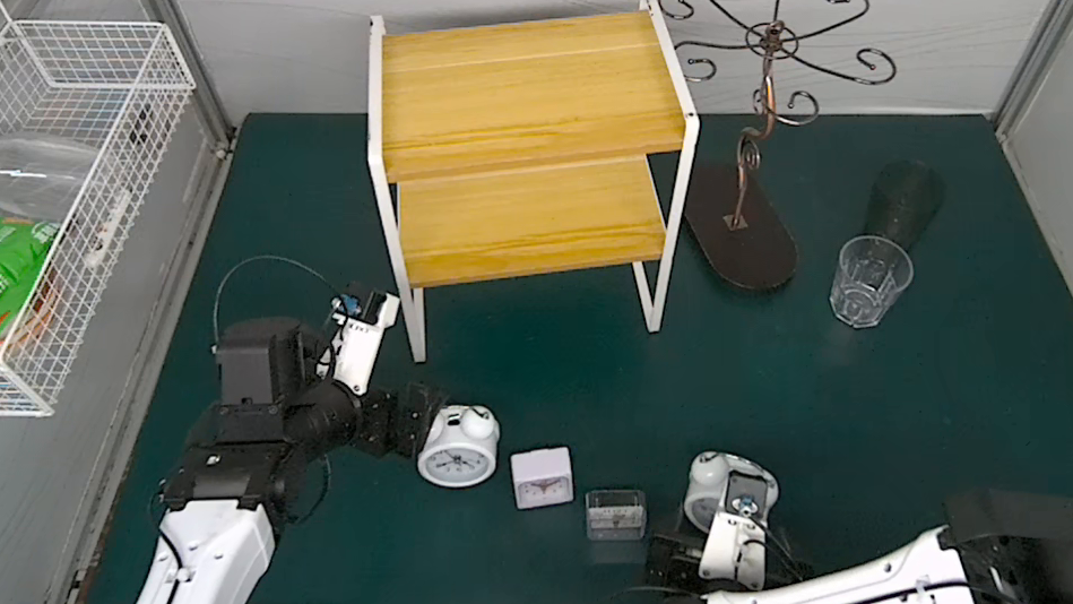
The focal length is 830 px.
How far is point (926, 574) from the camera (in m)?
0.455
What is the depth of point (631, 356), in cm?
104.0
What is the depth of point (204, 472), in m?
0.575
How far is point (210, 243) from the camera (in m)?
1.097
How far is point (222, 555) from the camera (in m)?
0.517
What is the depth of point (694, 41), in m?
0.865
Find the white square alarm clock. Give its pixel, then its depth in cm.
(544, 476), 84.0 cm
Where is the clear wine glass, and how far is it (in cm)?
(37, 177), 65.9 cm
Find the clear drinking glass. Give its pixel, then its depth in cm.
(873, 269), 102.0 cm
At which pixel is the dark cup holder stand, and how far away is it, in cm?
(749, 226), 109.6 cm
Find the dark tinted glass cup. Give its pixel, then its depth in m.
(905, 197), 0.984 m
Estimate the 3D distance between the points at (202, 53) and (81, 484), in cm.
57.1
